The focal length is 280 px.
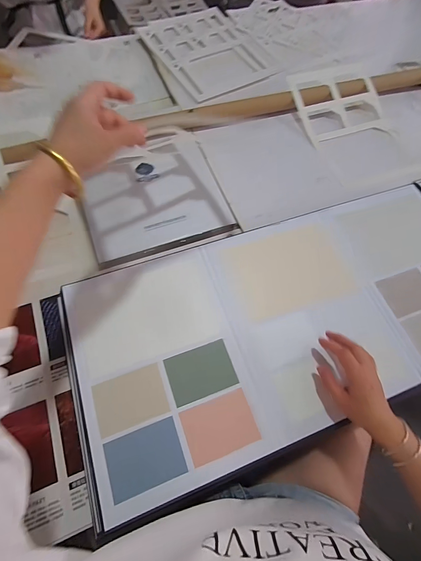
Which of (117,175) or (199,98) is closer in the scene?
(117,175)

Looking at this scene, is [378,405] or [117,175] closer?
[378,405]

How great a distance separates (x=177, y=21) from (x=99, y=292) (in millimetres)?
964

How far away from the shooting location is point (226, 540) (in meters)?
0.250

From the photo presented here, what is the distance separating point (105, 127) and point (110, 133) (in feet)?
0.123

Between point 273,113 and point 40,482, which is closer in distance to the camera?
point 40,482

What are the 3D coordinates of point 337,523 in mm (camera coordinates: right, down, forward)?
(200, 384, 436)

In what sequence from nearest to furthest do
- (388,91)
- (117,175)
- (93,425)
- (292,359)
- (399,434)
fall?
(399,434) → (93,425) → (292,359) → (117,175) → (388,91)

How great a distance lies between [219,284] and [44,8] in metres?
1.061

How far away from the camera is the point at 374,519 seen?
39.31 inches

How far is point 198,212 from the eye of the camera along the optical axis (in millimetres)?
631

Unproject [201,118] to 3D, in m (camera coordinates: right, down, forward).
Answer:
(-0.022, -0.404, 0.690)

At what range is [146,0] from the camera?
174.3 cm

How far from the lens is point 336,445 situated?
0.501m

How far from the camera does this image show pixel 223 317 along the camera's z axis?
0.511 m

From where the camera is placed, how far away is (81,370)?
45.9 centimetres

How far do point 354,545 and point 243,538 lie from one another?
103 mm

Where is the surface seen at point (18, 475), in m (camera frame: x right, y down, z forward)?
(-0.154, 0.157, 0.222)

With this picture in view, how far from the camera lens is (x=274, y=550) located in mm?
246

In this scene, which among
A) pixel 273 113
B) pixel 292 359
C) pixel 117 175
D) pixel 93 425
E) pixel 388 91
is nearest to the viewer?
pixel 93 425

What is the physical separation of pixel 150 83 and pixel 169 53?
0.418ft

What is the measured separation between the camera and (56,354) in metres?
0.504

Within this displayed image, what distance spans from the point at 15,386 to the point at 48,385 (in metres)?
0.051
